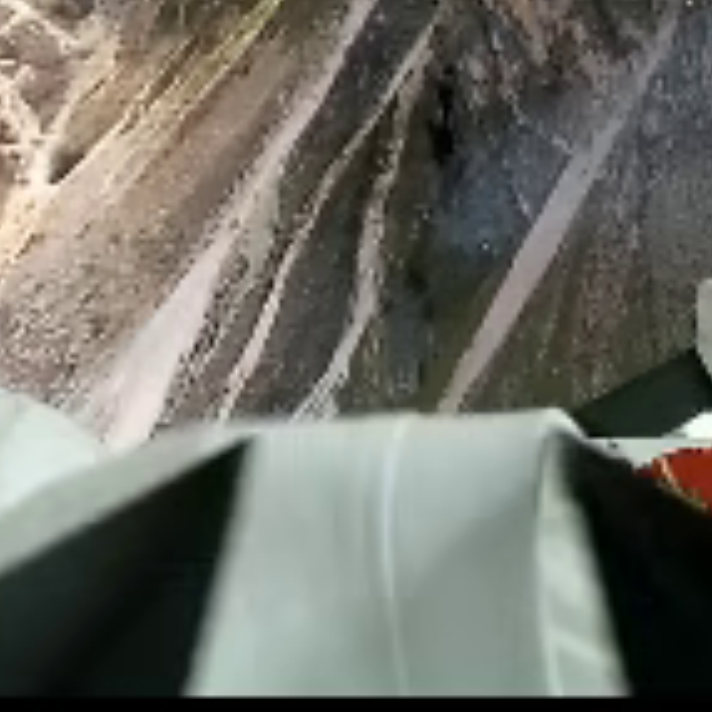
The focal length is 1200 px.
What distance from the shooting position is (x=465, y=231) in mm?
461

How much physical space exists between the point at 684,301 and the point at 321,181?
185 millimetres

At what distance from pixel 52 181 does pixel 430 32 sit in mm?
159

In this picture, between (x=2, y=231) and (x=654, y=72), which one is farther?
(x=654, y=72)

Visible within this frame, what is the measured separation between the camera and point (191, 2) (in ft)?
1.34

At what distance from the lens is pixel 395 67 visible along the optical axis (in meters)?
0.45

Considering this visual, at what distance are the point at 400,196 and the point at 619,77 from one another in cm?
12.4

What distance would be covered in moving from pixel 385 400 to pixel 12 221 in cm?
14.8

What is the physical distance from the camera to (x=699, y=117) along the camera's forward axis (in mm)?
522

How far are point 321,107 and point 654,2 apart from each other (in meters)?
0.17

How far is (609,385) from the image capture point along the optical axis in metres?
0.50

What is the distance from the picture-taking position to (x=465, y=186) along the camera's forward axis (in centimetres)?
46.1

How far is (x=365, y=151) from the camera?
1.439 ft

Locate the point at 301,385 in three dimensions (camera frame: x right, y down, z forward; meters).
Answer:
(-0.019, 0.011, 0.425)

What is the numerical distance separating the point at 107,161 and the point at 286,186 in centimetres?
6.5

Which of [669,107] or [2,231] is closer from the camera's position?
[2,231]

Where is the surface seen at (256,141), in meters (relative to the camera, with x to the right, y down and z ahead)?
(-0.035, -0.075, 0.417)

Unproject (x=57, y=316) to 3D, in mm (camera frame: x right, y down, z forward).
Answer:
(-95, -13, 384)

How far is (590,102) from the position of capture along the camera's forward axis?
0.49 metres

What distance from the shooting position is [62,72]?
1.266 feet
